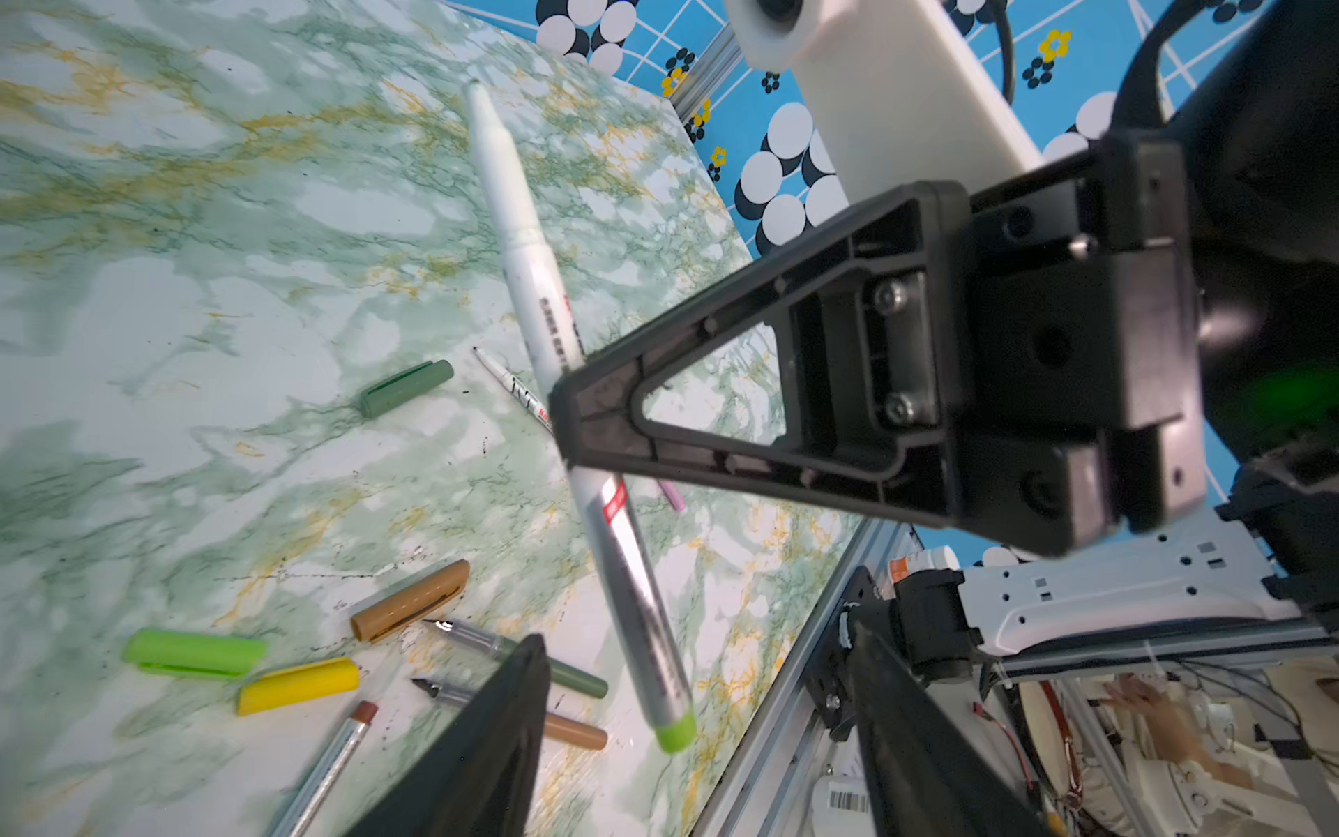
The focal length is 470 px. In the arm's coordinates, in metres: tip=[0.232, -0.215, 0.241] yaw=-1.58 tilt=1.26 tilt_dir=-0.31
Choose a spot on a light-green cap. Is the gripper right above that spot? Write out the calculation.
Light-green cap: at (192, 653)
Where the gripper would land: (367, 737)
Error right in the picture ≈ -0.074 m
Error up in the picture ≈ 0.023 m
Picture right, in the arm's axes = (cos(yaw), sin(yaw)) = (cos(-1.58), sin(-1.58)) = (-0.009, -1.000)
Picture up, in the arm's axes = (-sin(yaw), cos(yaw)) = (1.000, -0.009)
Move = error right × picture right + error up × picture up = -0.074 × (-0.009, -1.000) + 0.023 × (1.000, -0.009) = (0.024, 0.074) m
New position = tip + move = (0.232, -0.215) + (0.024, 0.074) = (0.256, -0.141) m
Length of the move = √(0.024² + 0.074²) = 0.078 m
Lined up (within 0.02 m)? 0.078 ≥ 0.02, so no
